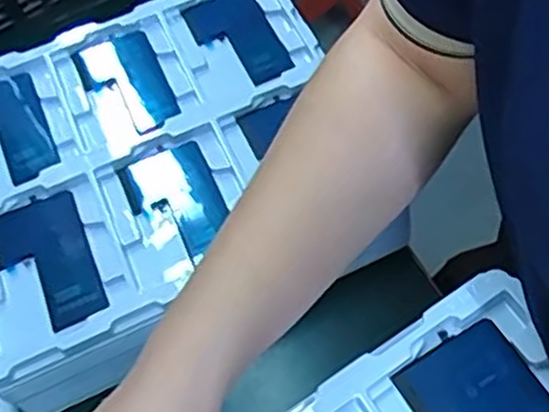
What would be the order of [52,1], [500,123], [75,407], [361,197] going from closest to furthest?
[500,123]
[361,197]
[75,407]
[52,1]

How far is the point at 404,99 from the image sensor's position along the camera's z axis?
0.370 m

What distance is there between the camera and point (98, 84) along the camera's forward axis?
0.650 meters

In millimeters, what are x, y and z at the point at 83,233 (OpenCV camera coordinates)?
(-140, 20, 577)

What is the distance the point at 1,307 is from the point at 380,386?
0.954 ft

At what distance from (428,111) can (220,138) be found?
25.5 cm

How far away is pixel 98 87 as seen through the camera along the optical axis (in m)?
0.648

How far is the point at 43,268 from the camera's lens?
572 millimetres

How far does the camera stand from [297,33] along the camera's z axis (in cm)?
64.3

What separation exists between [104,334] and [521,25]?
37.9 cm

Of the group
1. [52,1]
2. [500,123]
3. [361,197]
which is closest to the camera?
[500,123]

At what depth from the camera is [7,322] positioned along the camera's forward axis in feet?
1.795

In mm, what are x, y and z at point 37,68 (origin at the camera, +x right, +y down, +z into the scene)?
(-200, -118, 660)

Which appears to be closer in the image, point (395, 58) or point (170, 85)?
point (395, 58)

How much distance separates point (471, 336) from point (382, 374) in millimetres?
54

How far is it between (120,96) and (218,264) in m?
0.323

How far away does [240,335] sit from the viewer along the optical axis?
1.132ft

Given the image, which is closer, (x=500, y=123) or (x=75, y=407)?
(x=500, y=123)

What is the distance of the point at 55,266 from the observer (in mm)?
568

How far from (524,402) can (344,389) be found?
0.095 m

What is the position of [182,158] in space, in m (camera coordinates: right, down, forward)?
(-0.071, -0.038, 0.600)

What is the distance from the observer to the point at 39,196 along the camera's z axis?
0.598 metres
